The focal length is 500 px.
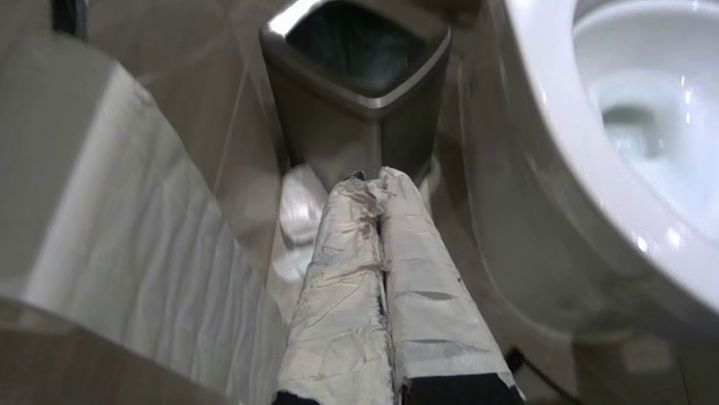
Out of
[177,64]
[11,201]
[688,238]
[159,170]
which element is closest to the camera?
[11,201]

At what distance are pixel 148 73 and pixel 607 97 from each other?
0.55 meters

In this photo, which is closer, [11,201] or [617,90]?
[11,201]

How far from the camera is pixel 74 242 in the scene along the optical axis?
0.589ft

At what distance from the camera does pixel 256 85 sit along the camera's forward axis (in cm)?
73.5

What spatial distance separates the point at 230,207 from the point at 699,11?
59.5 centimetres

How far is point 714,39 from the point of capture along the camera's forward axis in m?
0.60

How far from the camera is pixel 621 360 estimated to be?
2.565 ft

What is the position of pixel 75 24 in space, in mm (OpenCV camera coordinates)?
(-119, -75, 204)

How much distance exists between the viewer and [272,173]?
0.83m

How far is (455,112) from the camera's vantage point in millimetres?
1024

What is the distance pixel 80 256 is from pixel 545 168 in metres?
0.37

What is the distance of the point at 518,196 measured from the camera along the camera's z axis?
750 millimetres

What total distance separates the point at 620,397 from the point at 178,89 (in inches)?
29.24

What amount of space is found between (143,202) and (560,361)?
732 millimetres

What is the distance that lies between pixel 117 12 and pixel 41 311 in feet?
1.00

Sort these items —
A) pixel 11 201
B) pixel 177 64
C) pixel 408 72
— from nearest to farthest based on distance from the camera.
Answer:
pixel 11 201 → pixel 177 64 → pixel 408 72

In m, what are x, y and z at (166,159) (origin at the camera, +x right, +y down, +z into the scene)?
(-0.096, -0.022, 0.247)

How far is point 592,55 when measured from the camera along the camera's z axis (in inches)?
24.01

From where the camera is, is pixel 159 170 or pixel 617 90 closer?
pixel 159 170

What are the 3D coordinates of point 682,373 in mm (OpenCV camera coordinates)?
(486, 257, 773)

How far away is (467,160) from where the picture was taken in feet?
3.12

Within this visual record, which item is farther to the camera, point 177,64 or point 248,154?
point 248,154
